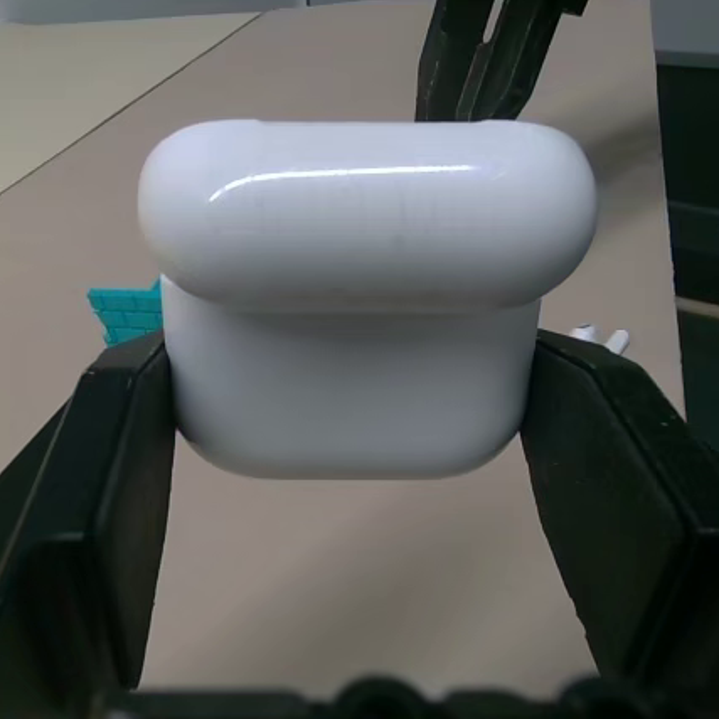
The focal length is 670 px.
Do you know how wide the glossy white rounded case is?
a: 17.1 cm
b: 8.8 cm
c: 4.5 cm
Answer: c
